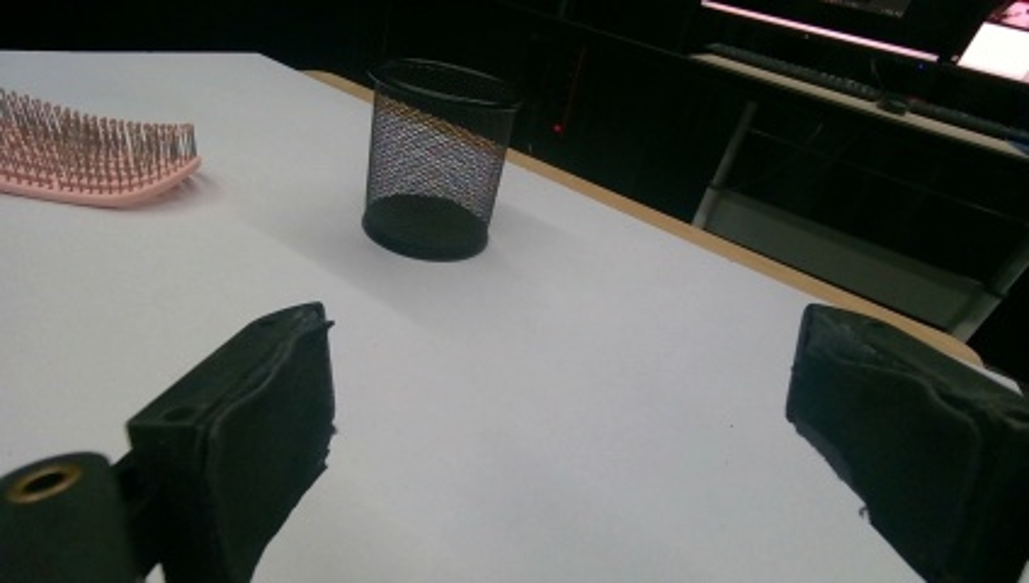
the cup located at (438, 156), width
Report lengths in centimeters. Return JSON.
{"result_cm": 7.8}
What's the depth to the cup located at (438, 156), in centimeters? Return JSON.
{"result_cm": 28.8}
